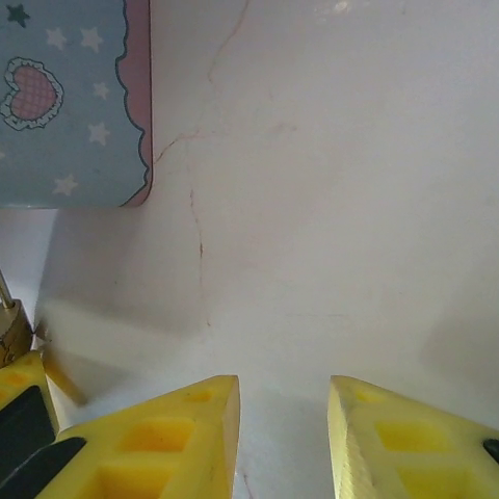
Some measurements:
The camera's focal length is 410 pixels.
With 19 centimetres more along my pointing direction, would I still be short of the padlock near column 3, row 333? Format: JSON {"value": false}
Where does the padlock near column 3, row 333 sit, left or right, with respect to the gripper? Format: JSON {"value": "left"}
